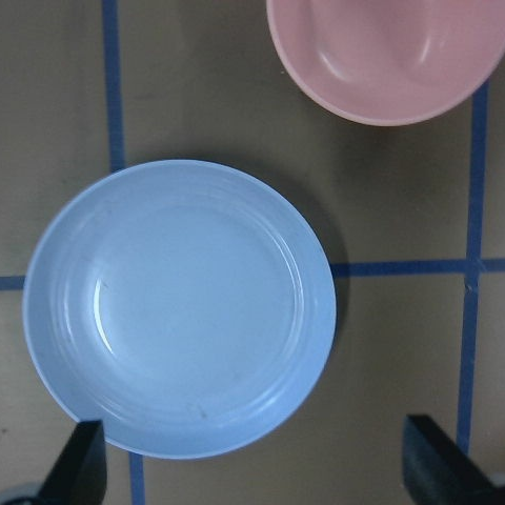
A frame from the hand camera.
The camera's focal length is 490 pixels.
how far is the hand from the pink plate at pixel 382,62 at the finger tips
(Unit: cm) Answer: 24.7 centimeters
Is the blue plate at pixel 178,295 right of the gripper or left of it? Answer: Left
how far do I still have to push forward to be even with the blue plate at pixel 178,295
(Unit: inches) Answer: 6.9 inches
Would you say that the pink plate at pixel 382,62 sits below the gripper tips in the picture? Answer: No
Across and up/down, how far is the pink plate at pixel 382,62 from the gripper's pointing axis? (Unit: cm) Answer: Right: 9.2 centimeters, then up: 16.4 centimeters
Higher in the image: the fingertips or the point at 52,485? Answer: The fingertips
